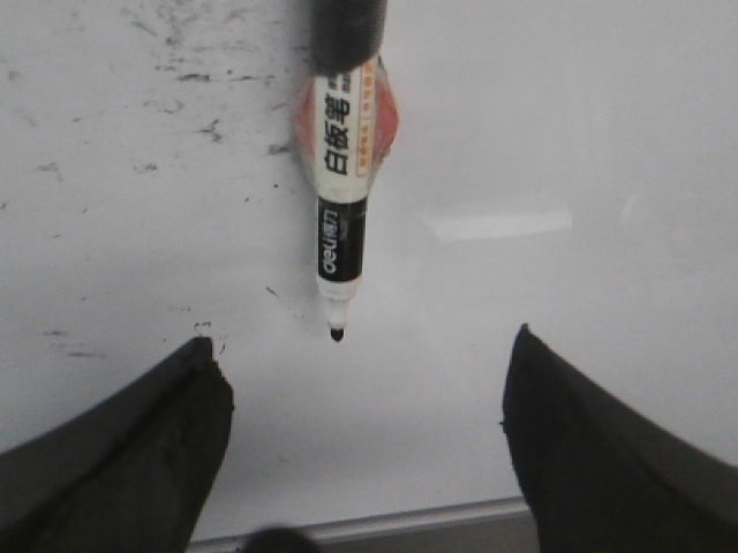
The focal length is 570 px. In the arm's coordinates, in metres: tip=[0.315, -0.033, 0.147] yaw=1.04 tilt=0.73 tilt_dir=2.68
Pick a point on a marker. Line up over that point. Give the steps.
Marker: pixel (347, 112)
Going straight down, the gripper lands at: (377, 447)
Gap right in the image ~ -0.007 m
Gap up in the image ~ 0.073 m
Image right, in the arm's axes = (cos(yaw), sin(yaw)) = (cos(1.04), sin(1.04)) = (0.506, 0.862)
Image up, in the arm's axes = (-sin(yaw), cos(yaw)) = (-0.862, 0.506)
Move = gap right * image right + gap up * image up = -0.007 * (0.506, 0.862) + 0.073 * (-0.862, 0.506) = (-0.066, 0.031) m
Goal = tip + move = (0.315, -0.033) + (-0.066, 0.031) = (0.249, -0.002) m
Length of the move = sqrt((-0.066)**2 + 0.031**2) = 0.073 m
Lined up before moving (within 0.02 m)? 0.073 >= 0.02, so no
